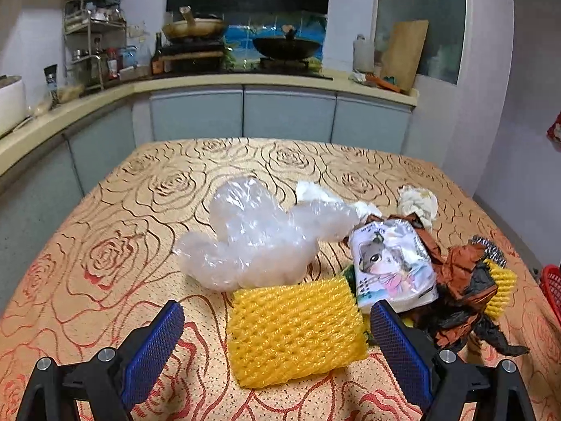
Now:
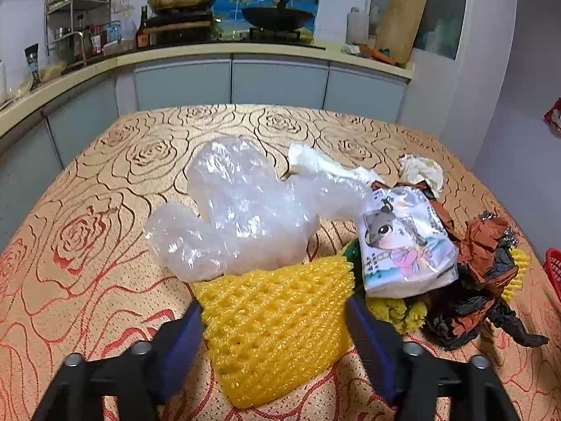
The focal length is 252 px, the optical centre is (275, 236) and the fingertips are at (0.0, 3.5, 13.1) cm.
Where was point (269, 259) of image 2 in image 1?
[277, 278]
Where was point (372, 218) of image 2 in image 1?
[365, 248]
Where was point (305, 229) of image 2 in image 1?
[306, 251]
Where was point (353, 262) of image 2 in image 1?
[349, 284]
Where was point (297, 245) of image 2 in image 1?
[300, 267]
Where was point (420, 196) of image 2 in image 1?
[407, 227]
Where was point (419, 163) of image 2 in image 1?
[415, 194]
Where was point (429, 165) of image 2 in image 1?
[424, 196]
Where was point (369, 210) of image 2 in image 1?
[363, 241]
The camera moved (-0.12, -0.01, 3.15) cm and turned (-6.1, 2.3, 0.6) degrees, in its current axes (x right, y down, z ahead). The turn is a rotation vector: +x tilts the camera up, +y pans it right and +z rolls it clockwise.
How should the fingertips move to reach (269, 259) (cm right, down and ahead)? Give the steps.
Match in image 1: (277, 278)
Lens distortion: small
Without the rotation = (277, 278) rotated by (6.1, -2.3, -0.6) degrees = (267, 251)
Disparity in y = 251 - 259 = -8 px, too small to triangulate
Depth: about 13.6 cm
Right of the camera = (x - centre x) * depth / focal length = (269 - 275) * 13.6 / 252 = -0.3 cm
Down from the camera = (y - centre y) * depth / focal length = (259 - 236) * 13.6 / 252 = 1.2 cm
Offset = (right, down, depth) - fingertips = (-0.3, 1.2, 13.6) - (0.0, 3.5, 13.1) = (-0.3, -2.3, 0.5) cm
Between the fingers? no
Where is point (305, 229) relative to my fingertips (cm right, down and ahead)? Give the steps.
Match in image 1: (306, 251)
Lens distortion: small
Without the rotation = (306, 251) rotated by (6.1, -2.3, -0.6) degrees = (296, 224)
Disparity in x = 296 - 305 = -9 px, too small to triangulate
Depth: about 14.6 cm
Right of the camera = (x - centre x) * depth / focal length = (305 - 275) * 14.6 / 252 = 1.7 cm
Down from the camera = (y - centre y) * depth / focal length = (229 - 236) * 14.6 / 252 = -0.4 cm
Offset = (right, down, depth) - fingertips = (1.7, -0.4, 14.6) - (0.0, 3.5, 13.1) = (1.7, -3.9, 1.5) cm
Between the fingers? no
